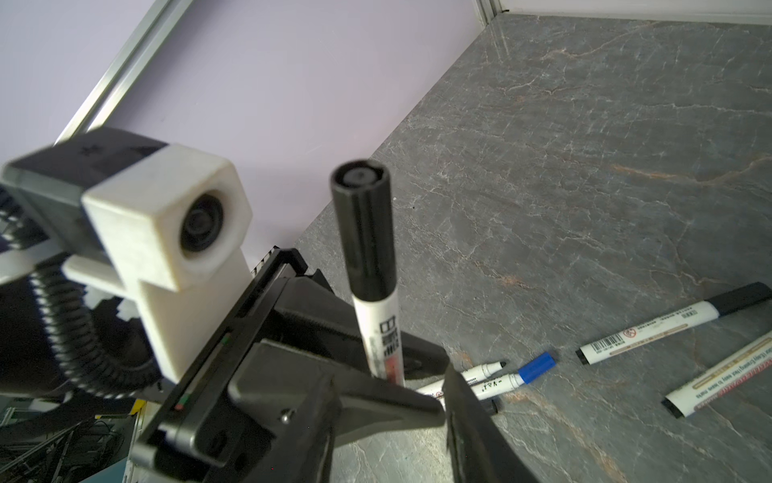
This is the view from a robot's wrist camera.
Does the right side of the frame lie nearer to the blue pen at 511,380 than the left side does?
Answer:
yes
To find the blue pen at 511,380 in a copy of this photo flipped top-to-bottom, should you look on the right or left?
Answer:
right
